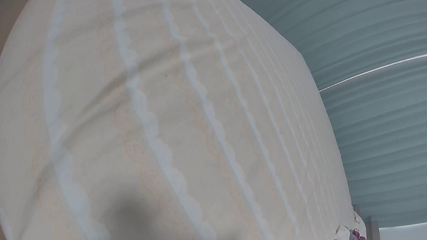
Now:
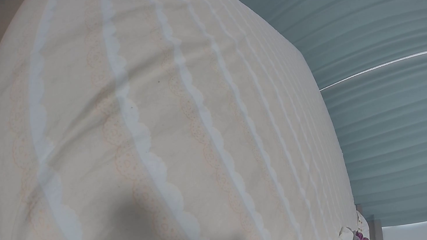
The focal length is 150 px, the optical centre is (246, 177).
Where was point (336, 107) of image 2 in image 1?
[335, 108]
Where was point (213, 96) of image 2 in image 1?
[216, 91]
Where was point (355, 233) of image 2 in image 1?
[352, 231]
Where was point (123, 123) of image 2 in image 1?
[133, 111]
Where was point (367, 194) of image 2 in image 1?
[365, 195]
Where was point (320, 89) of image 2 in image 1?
[320, 90]
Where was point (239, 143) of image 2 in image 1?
[240, 136]
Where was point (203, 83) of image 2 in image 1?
[207, 79]
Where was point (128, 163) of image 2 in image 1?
[136, 148]
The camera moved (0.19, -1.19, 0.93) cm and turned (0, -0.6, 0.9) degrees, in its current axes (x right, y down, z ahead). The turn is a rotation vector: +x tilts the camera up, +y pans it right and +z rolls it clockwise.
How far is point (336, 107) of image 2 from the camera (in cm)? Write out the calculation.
Match in image 1: (335, 108)
Lens distortion: too large to triangulate
Estimated depth ≈ 121.7 cm
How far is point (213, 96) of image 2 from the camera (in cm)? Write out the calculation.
Match in image 1: (216, 91)
Lens distortion: too large to triangulate
Estimated depth ≈ 17.5 cm
